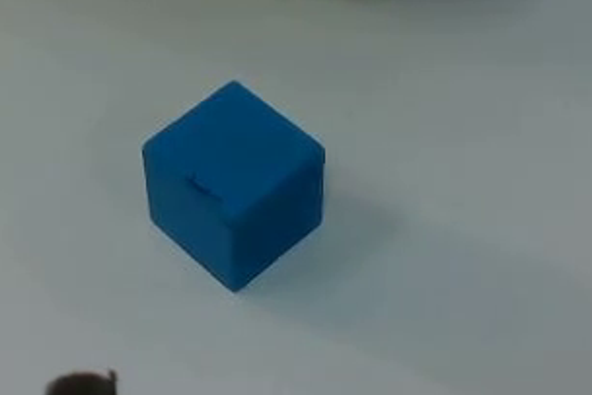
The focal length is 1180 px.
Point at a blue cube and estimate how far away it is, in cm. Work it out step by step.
Location: (232, 170)
Edge pixels: (182, 117), (289, 246)
Size in pixels = √((289 - 182)² + (246 - 117)²) = 168 px
Actual size ≈ 6.5 cm
Depth = focal length · actual size / size in pixels = 1180 · 6.5 / 168 = 45.7 cm
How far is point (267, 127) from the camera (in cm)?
44.7
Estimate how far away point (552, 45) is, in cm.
53.0
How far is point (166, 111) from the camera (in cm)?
51.9
